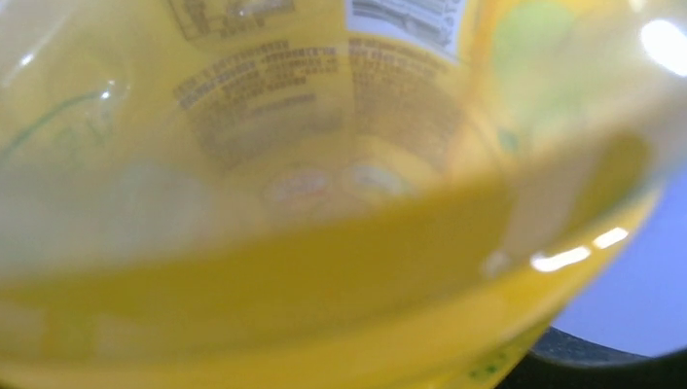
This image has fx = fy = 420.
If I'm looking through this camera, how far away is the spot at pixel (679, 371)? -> 35 mm from the camera.
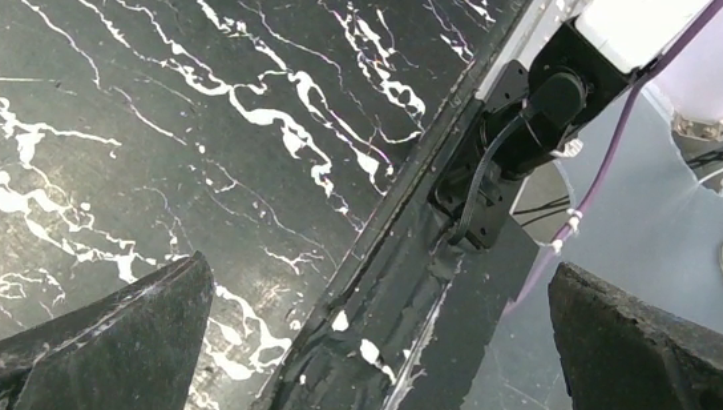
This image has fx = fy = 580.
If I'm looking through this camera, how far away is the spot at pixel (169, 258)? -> 341 mm from the camera.
